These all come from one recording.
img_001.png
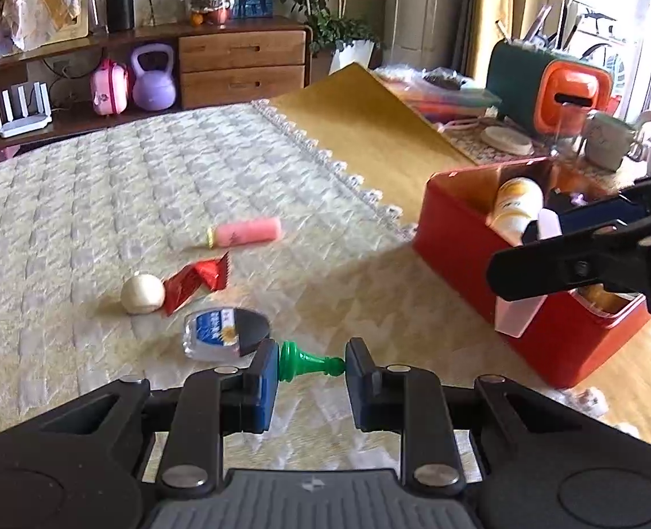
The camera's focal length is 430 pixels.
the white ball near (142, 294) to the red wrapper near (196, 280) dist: 3.8 centimeters
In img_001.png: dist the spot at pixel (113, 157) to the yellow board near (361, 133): 32.5 centimeters
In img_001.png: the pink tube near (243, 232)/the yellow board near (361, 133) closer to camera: the pink tube
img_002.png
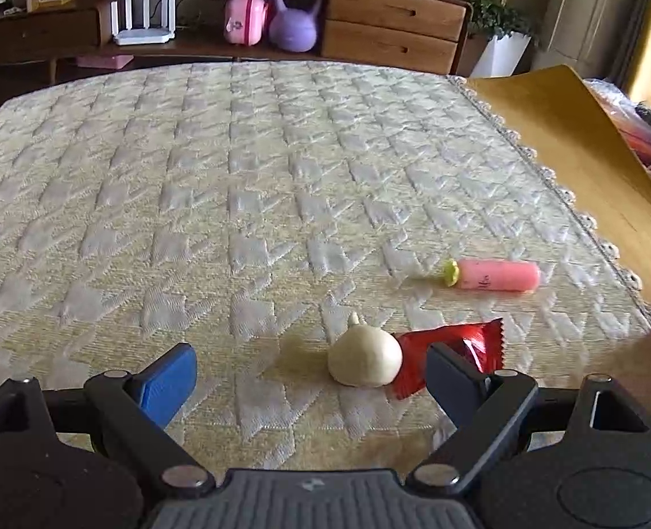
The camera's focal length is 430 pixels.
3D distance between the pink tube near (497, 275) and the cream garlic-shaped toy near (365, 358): 10.4 centimeters
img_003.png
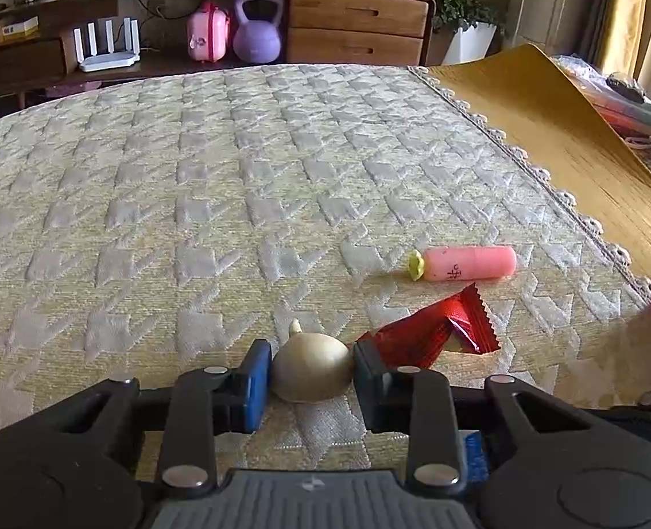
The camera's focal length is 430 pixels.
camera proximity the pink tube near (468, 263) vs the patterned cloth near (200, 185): the pink tube
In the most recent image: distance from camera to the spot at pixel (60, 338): 16.8 centimeters
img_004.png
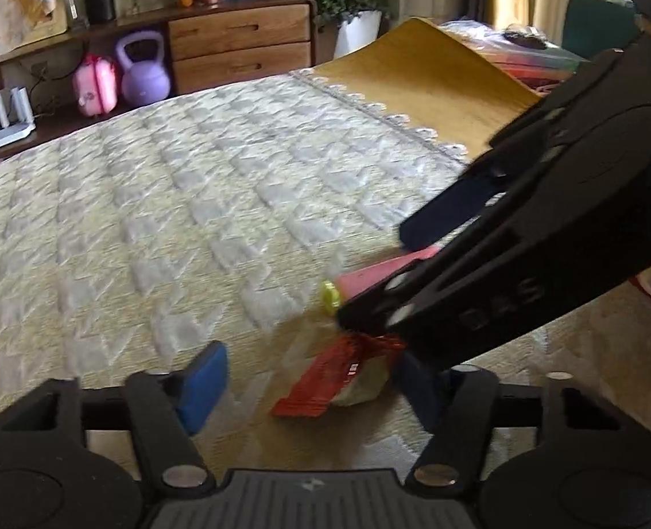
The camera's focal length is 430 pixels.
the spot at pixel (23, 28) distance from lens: 111.9 centimeters
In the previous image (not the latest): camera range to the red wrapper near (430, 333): 16.7 centimeters
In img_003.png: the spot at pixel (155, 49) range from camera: 150.3 centimeters
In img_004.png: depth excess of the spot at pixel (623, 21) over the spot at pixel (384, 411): 23.4 centimeters
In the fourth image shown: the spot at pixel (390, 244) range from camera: 22.6 centimeters
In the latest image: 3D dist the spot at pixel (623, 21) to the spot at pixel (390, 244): 48.5 centimeters
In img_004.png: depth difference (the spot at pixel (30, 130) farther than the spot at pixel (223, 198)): 99.2 centimeters
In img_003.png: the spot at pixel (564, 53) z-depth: 136.7 centimeters
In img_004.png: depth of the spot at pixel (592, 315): 18.2 centimeters
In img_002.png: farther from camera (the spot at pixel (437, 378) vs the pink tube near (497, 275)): the pink tube near (497, 275)
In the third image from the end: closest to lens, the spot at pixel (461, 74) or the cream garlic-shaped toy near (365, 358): the cream garlic-shaped toy near (365, 358)
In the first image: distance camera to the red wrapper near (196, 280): 28.0 centimeters
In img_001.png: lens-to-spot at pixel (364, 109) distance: 59.8 centimeters
